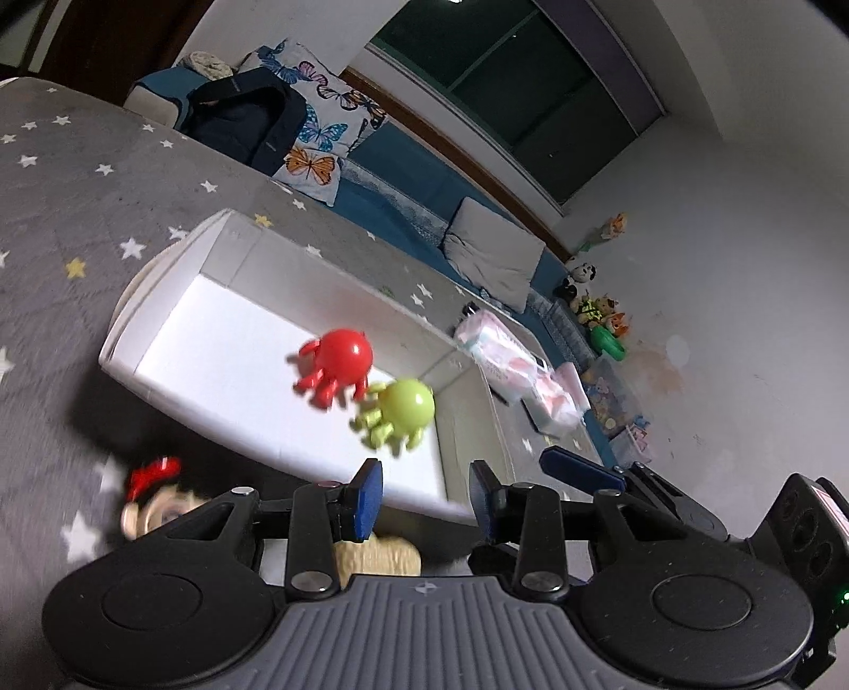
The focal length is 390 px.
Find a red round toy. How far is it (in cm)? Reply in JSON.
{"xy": [343, 353], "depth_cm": 30.2}
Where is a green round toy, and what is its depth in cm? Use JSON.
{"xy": [405, 408], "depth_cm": 31.8}
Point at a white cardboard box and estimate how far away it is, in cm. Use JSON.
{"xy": [210, 327], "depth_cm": 27.5}
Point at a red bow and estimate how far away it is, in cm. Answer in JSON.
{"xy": [166, 468], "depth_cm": 15.3}
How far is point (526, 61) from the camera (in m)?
2.05
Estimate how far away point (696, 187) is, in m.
2.07
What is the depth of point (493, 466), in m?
0.32
